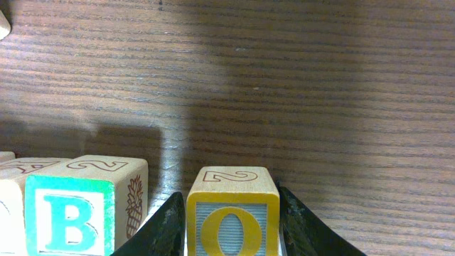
<question>how to center the jaws on the ball block located at [18, 168]? left or right, up or down, how much</question>
<answer>79 mm left, then 20 mm up</answer>
